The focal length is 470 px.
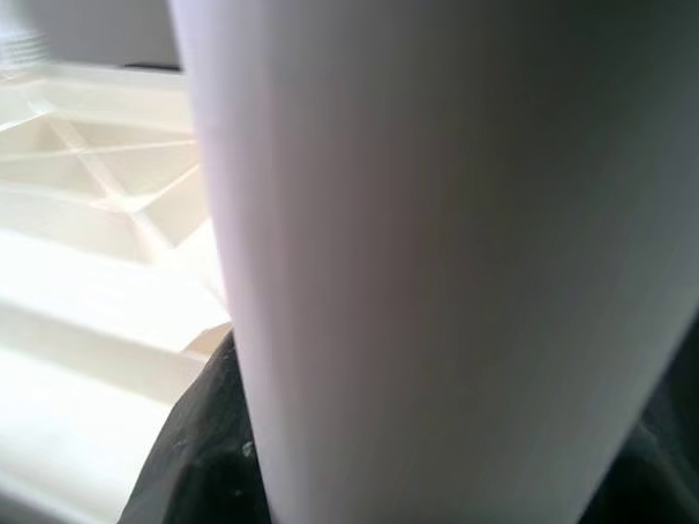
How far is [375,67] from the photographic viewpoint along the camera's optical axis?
0.137 ft

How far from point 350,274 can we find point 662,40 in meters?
0.04

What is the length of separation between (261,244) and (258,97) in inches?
0.65

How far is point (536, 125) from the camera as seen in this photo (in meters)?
0.04

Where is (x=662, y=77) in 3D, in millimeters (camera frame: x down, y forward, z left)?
(-16, 41, -27)

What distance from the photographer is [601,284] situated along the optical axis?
0.05 meters

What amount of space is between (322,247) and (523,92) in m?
0.02

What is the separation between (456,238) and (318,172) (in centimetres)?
1.5

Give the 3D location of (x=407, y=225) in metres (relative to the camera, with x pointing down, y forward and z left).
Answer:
(-0.004, 0.046, -0.006)

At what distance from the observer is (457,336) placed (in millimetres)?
51

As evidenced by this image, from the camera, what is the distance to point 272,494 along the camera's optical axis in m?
0.06

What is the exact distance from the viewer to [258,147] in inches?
1.97

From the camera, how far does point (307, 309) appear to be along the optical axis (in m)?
0.05

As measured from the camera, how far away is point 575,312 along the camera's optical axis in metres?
0.05

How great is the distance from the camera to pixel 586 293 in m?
0.05

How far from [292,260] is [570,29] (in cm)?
3.4

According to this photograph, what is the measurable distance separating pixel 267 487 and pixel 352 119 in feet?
0.16

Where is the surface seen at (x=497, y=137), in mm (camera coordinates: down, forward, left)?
(-11, 42, -13)
